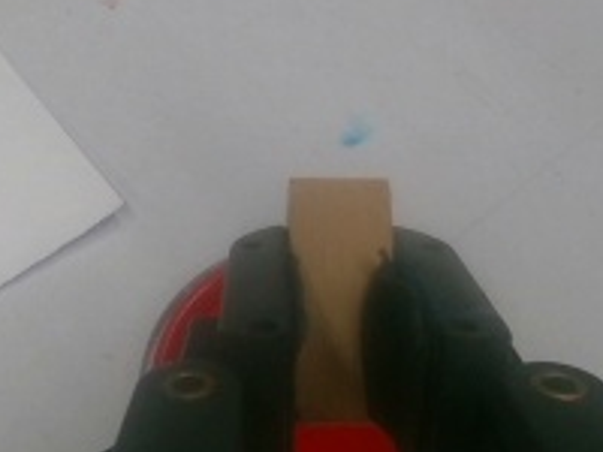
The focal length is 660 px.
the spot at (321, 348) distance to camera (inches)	4.0
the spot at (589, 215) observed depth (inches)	8.3
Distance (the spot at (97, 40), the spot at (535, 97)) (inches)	5.9
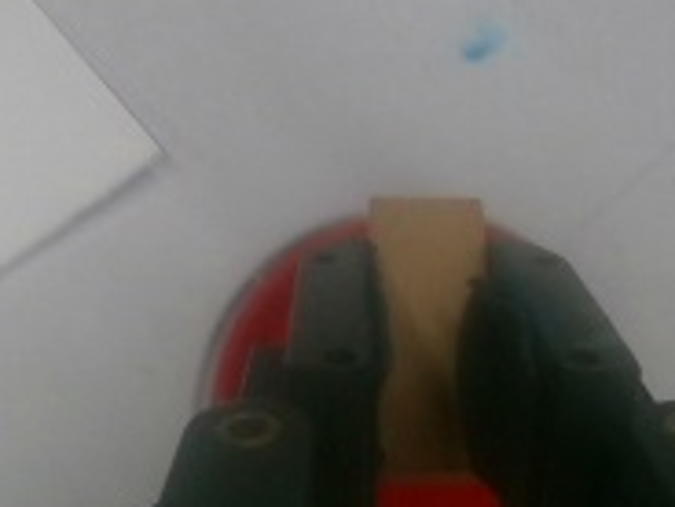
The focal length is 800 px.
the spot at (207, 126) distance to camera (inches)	6.6
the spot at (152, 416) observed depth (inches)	5.8
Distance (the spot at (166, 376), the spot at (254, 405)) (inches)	3.0
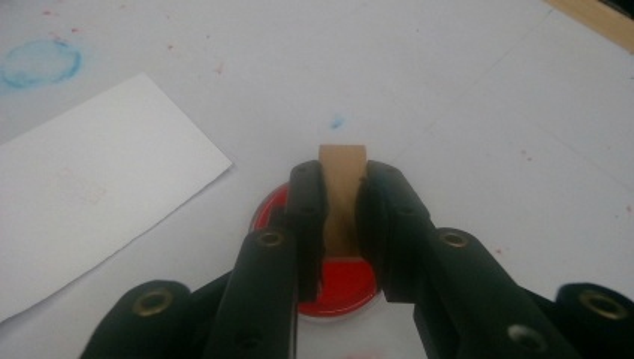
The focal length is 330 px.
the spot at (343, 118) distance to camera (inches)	9.0
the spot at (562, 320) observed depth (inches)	2.4
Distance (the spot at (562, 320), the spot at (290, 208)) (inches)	2.4
